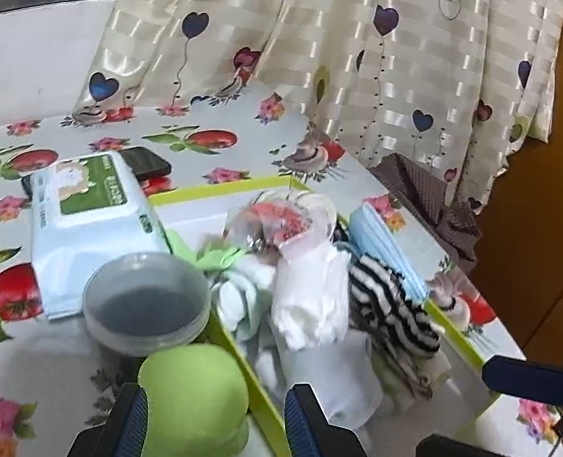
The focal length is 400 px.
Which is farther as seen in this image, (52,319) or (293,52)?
(293,52)

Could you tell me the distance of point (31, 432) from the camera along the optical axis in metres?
0.169

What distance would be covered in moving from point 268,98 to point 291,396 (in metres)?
0.535

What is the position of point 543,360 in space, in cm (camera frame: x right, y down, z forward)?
(71.8, 30.5, 85.7)

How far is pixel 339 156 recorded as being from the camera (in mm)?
474

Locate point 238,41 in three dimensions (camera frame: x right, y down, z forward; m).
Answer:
(-0.056, -0.300, 0.587)

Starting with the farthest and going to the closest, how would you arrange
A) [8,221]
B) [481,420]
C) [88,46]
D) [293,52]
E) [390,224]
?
[293,52], [88,46], [390,224], [8,221], [481,420]

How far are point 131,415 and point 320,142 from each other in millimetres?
448

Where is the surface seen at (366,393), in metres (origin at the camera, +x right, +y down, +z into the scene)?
(0.047, 0.083, 0.192)

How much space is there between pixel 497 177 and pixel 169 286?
0.922 m

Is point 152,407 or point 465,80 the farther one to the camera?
point 465,80

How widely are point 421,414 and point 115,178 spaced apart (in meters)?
0.276

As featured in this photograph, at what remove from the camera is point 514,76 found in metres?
0.733

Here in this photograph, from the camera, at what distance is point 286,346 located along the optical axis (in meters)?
0.210

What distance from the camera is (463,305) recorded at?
13.14 inches

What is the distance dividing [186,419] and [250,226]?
12.7 cm

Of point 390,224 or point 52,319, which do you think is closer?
point 52,319

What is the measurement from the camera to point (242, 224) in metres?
0.245

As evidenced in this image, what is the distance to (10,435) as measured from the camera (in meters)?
0.163

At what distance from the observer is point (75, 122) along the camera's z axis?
0.548 metres

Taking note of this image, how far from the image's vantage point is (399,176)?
75.1cm

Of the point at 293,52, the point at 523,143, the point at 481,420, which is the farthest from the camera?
the point at 523,143

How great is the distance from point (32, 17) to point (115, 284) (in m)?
0.505
